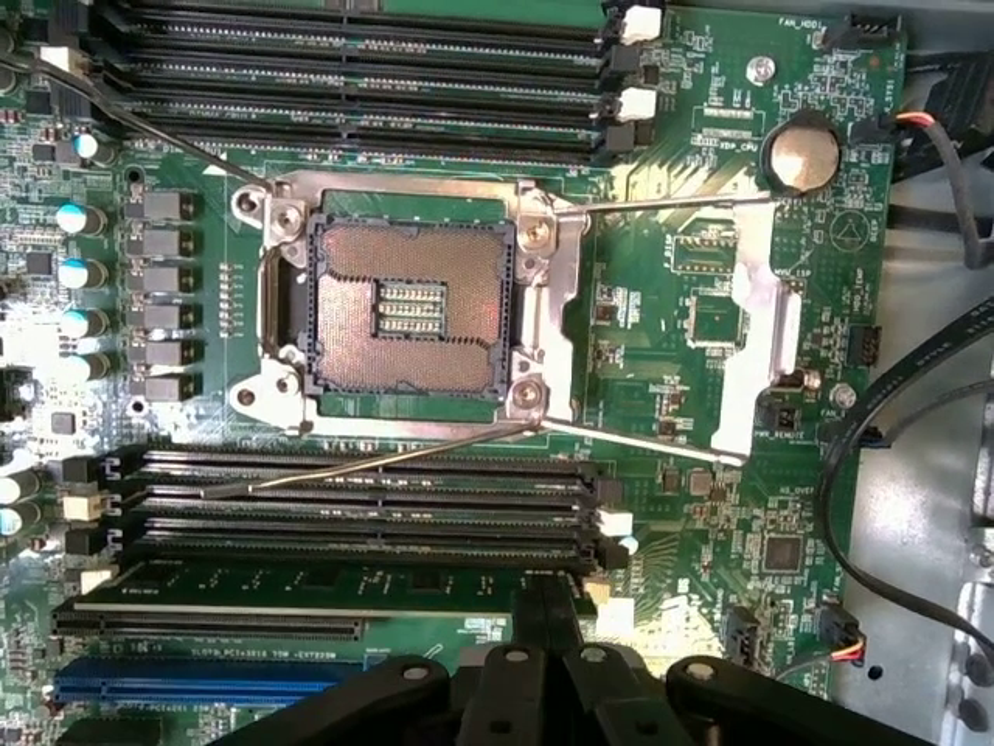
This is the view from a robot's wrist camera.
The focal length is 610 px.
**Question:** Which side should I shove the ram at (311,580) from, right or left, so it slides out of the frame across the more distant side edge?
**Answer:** left

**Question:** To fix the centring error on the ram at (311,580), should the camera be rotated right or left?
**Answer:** left

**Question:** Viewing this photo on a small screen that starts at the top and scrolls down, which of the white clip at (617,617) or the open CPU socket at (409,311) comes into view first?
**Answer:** the open CPU socket

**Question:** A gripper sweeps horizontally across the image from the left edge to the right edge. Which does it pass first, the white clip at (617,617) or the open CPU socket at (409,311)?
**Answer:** the open CPU socket

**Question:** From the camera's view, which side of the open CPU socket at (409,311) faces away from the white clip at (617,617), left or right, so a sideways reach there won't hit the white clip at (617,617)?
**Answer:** left

